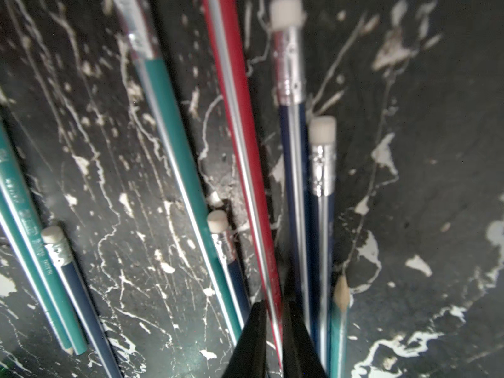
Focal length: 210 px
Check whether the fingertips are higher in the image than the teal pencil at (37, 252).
no
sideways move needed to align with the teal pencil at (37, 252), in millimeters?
119 millimeters to the left
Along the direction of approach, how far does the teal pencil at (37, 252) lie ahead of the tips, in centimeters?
1.8 centimeters
